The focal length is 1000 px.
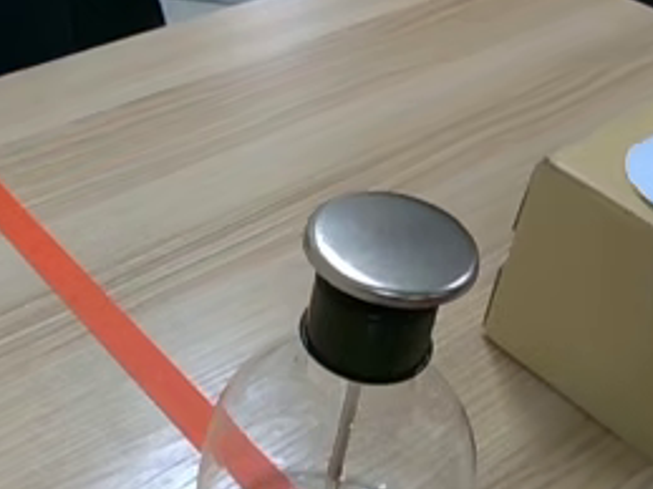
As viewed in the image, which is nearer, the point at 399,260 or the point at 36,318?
the point at 399,260

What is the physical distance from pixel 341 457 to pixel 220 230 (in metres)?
0.23

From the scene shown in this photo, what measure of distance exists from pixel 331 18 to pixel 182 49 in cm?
12.1

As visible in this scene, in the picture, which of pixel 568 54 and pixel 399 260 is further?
pixel 568 54

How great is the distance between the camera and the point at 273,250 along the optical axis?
0.51 m

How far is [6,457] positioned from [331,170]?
259mm

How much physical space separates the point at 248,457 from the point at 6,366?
15.7 centimetres

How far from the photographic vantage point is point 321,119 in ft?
2.01

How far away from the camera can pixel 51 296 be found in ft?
1.52

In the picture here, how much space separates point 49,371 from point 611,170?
250 millimetres

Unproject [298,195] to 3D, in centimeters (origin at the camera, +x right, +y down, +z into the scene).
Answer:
(-1.6, -2.7, 54.9)

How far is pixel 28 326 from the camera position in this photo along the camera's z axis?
445 millimetres

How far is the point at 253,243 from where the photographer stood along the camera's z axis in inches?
20.18

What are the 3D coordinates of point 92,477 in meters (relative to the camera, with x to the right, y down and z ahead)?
(-0.093, 0.092, 0.388)

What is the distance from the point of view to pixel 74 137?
1.857 feet

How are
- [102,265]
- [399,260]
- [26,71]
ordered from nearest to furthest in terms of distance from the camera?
1. [399,260]
2. [102,265]
3. [26,71]

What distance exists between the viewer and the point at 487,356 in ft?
1.55

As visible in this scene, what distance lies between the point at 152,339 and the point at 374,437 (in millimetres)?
172

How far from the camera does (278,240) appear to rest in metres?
0.52

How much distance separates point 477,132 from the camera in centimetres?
62.2

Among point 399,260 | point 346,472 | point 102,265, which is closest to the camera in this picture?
point 399,260

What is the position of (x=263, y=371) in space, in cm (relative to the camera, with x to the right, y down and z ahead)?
(-2.1, 4.2, 32.8)

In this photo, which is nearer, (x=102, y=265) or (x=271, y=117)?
(x=102, y=265)
